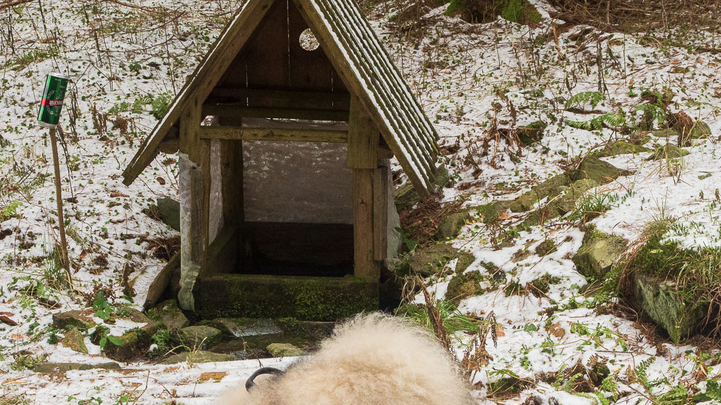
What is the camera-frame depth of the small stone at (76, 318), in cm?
653.9
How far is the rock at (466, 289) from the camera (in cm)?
693.4
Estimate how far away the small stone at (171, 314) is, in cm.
710.9
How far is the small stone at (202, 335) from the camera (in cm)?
671.5
